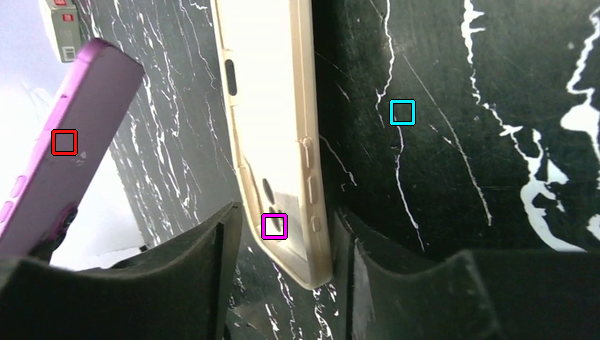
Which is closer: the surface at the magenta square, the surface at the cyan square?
The surface at the cyan square.

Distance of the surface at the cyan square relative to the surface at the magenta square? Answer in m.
0.090 m.

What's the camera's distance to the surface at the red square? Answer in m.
0.162 m.

